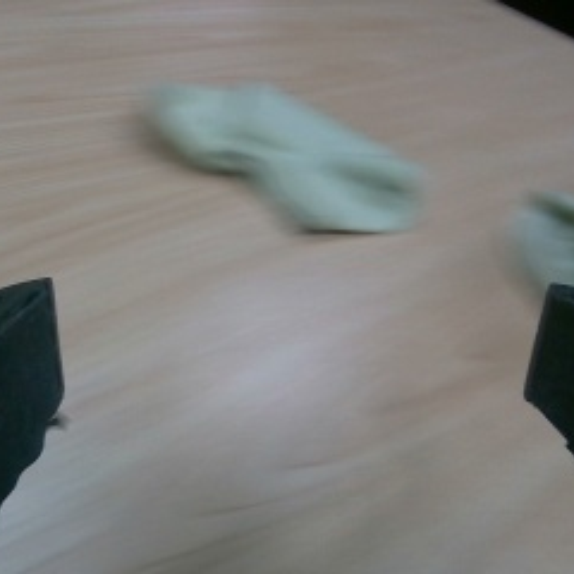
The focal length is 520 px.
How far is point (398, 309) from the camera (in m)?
0.206
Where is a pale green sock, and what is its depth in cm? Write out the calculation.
Location: (343, 185)
Edges: (161, 89), (409, 223)
Size in pixels = √((409 − 161)² + (223 − 89)²) = 282 px
Actual size ≈ 14.2 cm
Depth = focal length × actual size ÷ size in pixels = 520 × 14.2 ÷ 282 = 26.2 cm
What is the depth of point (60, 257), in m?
0.196
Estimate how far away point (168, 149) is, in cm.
25.8
